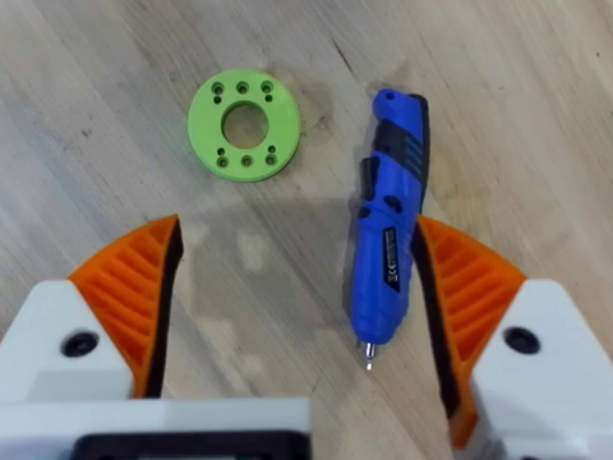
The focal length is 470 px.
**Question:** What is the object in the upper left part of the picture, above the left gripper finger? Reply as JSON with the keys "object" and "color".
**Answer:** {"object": "round disc with a central hole", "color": "lime green"}

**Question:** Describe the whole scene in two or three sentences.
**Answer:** A camera looks down at a wood-grain surface with a blue and black screwdriver-like tool and a lime-green ring lying on it. Two orange, ribbed gripper fingers with white mounts reach in from the lower left and lower right.

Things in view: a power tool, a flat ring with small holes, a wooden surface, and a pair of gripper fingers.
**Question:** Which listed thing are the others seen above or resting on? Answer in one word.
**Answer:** Surface

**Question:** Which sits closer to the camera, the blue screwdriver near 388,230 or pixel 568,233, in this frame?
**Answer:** blue screwdriver near 388,230

